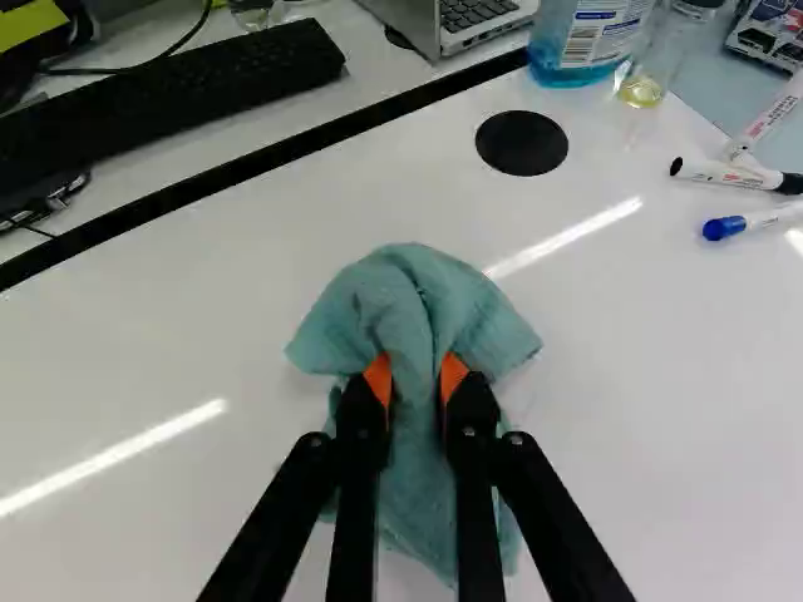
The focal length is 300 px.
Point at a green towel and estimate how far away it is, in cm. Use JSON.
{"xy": [420, 295], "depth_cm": 14.7}
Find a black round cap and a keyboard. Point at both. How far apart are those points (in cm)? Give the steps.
Black round cap: at (522, 142), depth ≈ 29.4 cm
Keyboard: at (163, 107), depth ≈ 29.1 cm
Difference in the image plane ≈ 35.8 cm
Depth difference = 29.4 - 29.1 = 0.3 cm
Straight-line distance = sqrt(difference in the image plane^2 + depth difference^2) = sqrt(35.8^2 + 0.3^2) = 35.8 cm
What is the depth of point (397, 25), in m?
0.345
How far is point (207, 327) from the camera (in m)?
0.235
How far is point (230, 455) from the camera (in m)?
0.200
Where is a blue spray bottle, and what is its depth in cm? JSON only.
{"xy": [587, 38], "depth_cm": 27.6}
